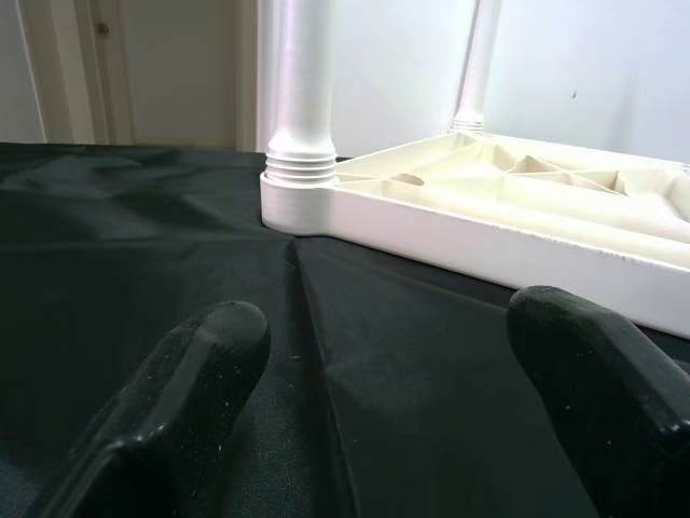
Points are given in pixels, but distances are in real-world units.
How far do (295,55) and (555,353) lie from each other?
0.26 metres

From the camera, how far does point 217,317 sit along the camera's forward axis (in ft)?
0.27

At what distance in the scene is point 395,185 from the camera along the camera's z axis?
34.2cm

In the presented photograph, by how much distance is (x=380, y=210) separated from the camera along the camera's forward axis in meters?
0.30

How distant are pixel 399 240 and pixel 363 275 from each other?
42 millimetres

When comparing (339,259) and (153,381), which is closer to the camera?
(153,381)

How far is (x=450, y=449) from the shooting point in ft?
0.50

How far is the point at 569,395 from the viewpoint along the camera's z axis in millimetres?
77

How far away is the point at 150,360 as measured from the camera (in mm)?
69

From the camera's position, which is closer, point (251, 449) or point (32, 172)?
point (251, 449)

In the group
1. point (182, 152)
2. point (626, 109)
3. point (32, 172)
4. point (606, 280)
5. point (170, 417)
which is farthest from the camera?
point (626, 109)

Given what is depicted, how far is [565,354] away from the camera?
79mm

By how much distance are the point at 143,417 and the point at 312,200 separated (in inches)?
10.40

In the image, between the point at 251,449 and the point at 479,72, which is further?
the point at 479,72

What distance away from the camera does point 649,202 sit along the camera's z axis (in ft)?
1.63

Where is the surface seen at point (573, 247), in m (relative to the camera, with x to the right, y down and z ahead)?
(0.124, -0.006, 0.244)

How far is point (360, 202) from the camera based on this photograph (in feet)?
1.01

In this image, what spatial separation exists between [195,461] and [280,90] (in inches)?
10.54

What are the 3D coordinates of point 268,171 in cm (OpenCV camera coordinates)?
(-5.7, -6.3, 31.3)

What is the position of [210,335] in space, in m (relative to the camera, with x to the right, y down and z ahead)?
(-0.024, 0.013, 0.076)

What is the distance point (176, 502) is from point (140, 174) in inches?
17.78

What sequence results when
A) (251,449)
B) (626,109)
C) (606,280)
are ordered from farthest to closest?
(626,109) → (606,280) → (251,449)
